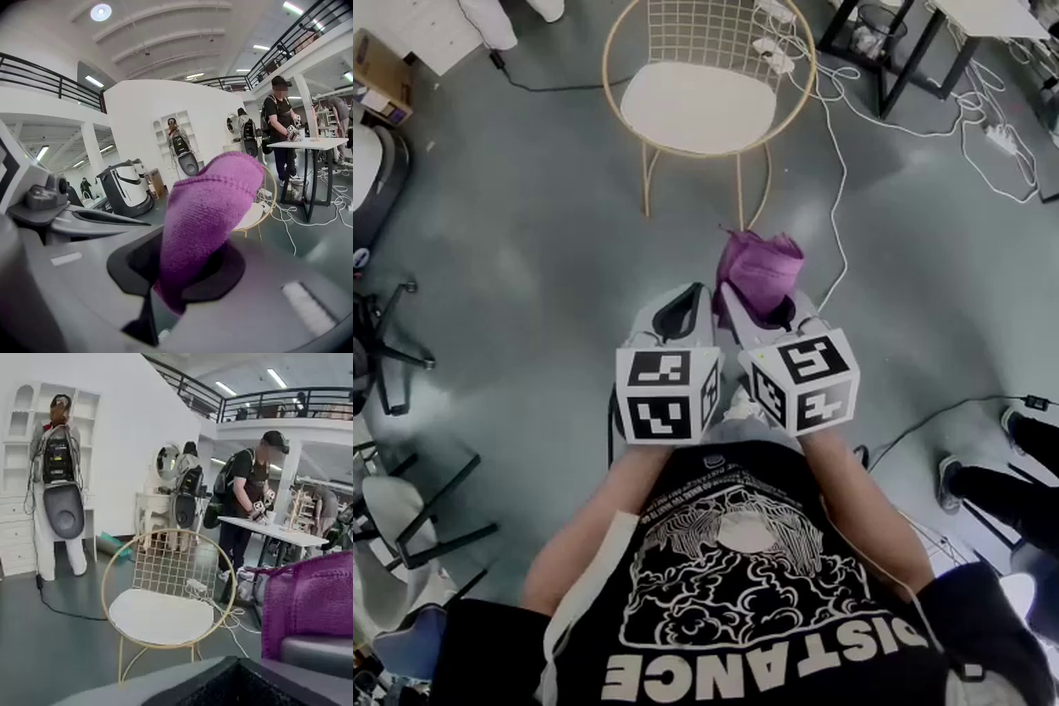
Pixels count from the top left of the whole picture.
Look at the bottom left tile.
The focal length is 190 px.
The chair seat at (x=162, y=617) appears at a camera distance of 2.3 ft.
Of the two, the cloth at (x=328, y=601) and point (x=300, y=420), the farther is point (x=300, y=420).
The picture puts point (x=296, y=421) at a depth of 10.9 ft.
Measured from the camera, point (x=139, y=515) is 9.4 ft away.
